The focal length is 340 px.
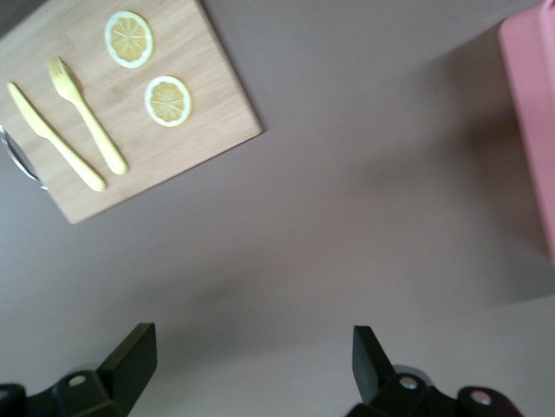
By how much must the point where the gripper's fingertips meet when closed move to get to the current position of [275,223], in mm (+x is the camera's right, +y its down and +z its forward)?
(5, -41, 299)

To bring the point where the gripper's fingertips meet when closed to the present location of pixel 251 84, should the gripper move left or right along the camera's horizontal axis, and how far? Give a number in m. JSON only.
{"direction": "left", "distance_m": 0.023}

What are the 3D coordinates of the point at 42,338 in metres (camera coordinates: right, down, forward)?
(-0.462, 0.250, 0.648)

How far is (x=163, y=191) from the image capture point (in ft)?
1.56

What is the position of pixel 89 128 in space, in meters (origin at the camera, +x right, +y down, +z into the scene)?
(-0.250, -0.107, 0.438)

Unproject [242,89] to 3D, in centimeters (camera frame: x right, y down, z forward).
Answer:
(-4.4, -14.1, 39.6)

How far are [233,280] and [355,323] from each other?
19.5 cm

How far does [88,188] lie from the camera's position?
481 mm

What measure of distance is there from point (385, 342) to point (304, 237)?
0.689 feet

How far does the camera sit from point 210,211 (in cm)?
47.3

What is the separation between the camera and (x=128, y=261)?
534 mm

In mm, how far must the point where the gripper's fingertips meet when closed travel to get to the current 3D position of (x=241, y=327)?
406

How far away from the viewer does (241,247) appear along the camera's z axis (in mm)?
486

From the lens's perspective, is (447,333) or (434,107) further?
(447,333)

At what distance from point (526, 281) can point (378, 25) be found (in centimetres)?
36.6

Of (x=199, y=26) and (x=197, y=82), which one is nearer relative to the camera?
(x=199, y=26)

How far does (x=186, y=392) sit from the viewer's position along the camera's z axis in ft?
2.08

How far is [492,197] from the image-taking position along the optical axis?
39.7 centimetres

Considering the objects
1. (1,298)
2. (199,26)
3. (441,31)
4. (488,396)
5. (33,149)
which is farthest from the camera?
(1,298)

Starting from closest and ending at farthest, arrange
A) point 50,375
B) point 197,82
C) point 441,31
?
point 441,31 < point 197,82 < point 50,375

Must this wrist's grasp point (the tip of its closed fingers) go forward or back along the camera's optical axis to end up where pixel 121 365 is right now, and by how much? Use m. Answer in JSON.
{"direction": "back", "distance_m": 0.047}

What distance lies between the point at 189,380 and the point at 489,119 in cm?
62.9

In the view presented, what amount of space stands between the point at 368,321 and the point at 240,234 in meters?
0.23

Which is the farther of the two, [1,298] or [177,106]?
[1,298]

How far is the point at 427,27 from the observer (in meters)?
0.34

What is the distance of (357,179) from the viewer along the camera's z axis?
1.373ft

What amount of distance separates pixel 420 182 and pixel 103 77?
41.0 centimetres
